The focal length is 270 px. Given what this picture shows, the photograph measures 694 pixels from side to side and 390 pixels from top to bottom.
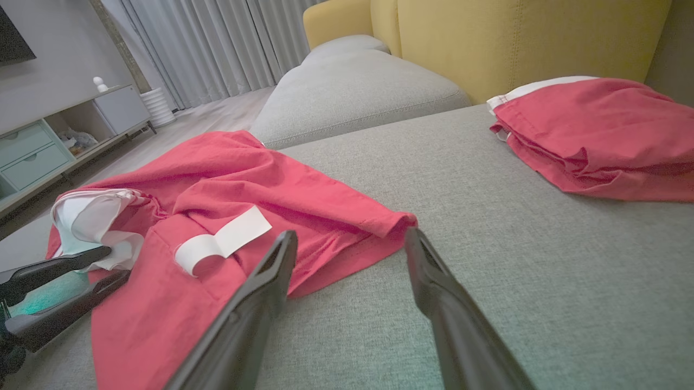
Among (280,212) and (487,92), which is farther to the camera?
(487,92)

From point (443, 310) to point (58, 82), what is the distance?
3335mm

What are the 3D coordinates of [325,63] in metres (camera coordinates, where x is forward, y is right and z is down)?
(1.150, -0.096, -0.667)

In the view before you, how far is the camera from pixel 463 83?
2.220ft

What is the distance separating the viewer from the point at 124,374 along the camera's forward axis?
0.470 feet

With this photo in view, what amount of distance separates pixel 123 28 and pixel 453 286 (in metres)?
4.304

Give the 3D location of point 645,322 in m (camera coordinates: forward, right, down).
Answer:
(0.123, 0.146, 0.052)

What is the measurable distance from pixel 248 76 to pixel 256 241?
3867 millimetres

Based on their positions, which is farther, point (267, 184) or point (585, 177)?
point (267, 184)

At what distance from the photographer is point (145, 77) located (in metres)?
2.802

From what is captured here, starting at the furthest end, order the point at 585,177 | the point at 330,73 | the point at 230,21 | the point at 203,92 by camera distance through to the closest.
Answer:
the point at 203,92 → the point at 230,21 → the point at 330,73 → the point at 585,177

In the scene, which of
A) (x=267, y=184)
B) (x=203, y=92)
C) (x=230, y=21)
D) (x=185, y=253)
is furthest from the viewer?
(x=203, y=92)

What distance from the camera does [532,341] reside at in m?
0.128

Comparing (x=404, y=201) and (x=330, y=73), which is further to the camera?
(x=330, y=73)

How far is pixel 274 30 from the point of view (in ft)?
10.140

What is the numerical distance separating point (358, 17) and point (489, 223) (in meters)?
2.768

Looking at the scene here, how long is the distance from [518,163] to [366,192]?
137mm

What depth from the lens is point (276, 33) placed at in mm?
3116

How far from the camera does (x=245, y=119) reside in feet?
7.472

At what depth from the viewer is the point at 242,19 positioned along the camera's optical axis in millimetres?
3022

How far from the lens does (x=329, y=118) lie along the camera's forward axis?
1.968 ft

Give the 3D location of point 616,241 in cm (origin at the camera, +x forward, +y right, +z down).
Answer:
(15.7, 16.4, 1.5)

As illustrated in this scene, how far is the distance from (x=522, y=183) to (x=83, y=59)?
3609mm
